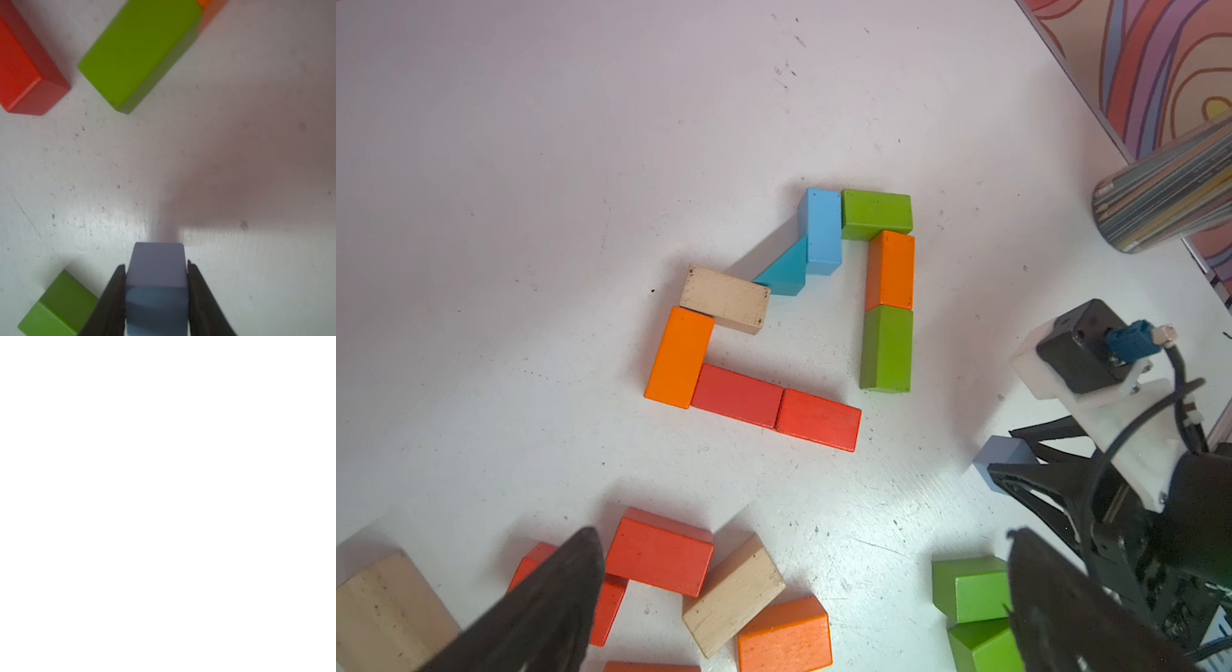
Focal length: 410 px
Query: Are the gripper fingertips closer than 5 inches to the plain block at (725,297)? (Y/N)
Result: N
